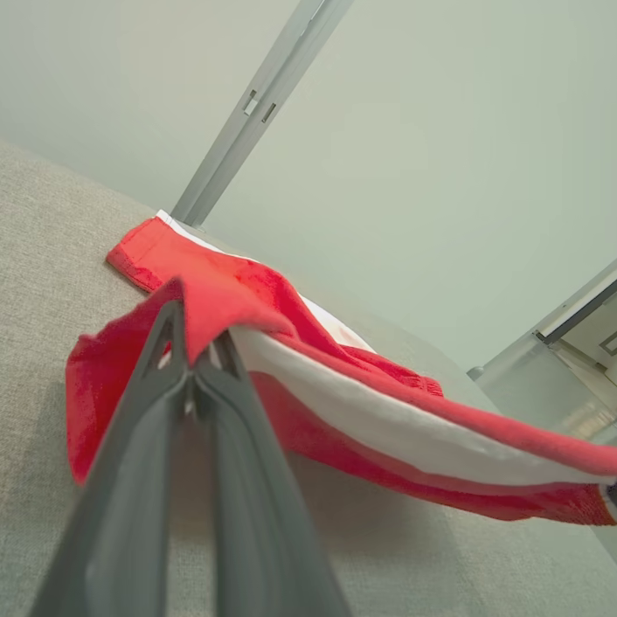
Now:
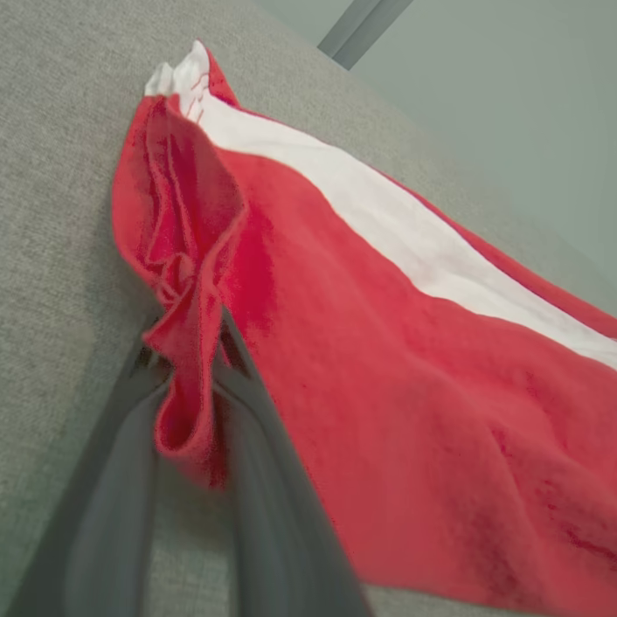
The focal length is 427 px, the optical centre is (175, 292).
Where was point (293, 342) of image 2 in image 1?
hidden
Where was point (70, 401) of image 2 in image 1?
out of view
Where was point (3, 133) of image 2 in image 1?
out of view
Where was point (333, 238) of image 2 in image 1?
hidden
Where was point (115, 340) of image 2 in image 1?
[1, 495]
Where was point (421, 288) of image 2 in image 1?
hidden
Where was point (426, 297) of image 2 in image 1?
hidden
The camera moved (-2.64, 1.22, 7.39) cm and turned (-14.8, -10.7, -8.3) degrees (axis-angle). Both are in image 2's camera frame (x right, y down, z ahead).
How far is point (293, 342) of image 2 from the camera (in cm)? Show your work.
Same point in image 1: hidden, so can't triangulate
Depth ≈ 12.7 cm
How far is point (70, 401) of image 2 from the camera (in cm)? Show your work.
Same point in image 1: out of view, so can't triangulate
Depth ≈ 10.7 cm
